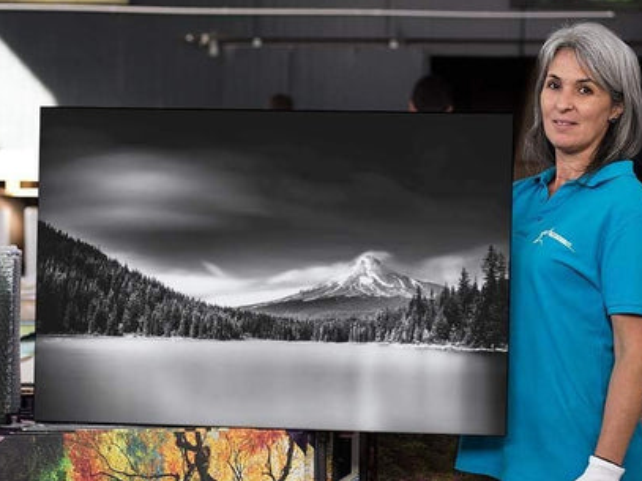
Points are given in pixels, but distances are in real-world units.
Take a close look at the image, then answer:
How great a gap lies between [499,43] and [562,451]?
1152 centimetres

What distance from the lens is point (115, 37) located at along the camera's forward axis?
14.1 metres

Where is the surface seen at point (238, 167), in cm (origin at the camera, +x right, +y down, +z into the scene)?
(-16, -14, 279)

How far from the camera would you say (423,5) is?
13946 millimetres

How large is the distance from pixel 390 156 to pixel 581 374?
0.55 m

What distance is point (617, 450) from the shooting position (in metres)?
2.57

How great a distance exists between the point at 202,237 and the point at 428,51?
37.3ft

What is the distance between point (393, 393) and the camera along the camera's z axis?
2740mm

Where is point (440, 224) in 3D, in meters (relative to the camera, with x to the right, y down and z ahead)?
(0.23, -0.03, 2.74)

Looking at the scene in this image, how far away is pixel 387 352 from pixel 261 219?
0.36m

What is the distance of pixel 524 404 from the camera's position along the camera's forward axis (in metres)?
2.74

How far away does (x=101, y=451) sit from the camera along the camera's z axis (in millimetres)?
2887

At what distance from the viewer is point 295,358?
2.78 m

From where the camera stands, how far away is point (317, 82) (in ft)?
45.9

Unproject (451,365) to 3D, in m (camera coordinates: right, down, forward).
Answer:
(0.25, 0.24, 2.72)

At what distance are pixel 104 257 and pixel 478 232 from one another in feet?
2.43

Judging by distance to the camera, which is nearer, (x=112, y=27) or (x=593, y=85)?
(x=593, y=85)

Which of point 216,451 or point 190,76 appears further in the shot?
point 190,76

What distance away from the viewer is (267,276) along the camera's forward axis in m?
2.79

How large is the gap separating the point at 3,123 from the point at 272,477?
1189cm

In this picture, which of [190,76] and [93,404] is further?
[190,76]
